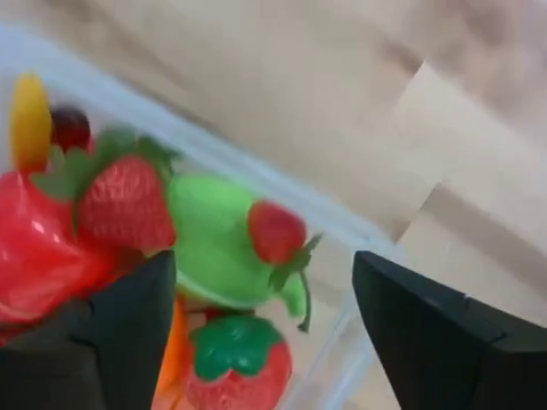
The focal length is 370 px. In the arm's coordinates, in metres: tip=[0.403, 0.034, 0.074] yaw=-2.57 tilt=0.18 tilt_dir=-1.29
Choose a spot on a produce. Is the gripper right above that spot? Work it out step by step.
Produce: at (123, 240)
Where the gripper would land: (264, 237)
Error right in the picture ≈ -0.050 m
Error up in the picture ≈ 0.001 m
Picture right, in the arm's axes = (cos(yaw), sin(yaw)) = (cos(-2.57), sin(-2.57)) = (-0.841, -0.541)
Picture up, in the arm's axes = (-sin(yaw), cos(yaw)) = (0.541, -0.841)
Move = error right × picture right + error up × picture up = -0.050 × (-0.841, -0.541) + 0.001 × (0.541, -0.841) = (0.043, 0.026) m
Target = tip + move = (0.403, 0.034) + (0.043, 0.026) = (0.446, 0.060) m
Length of the move = √(0.043² + 0.026²) = 0.050 m
Lined up (within 0.02 m)? 0.050 ≥ 0.02, so no
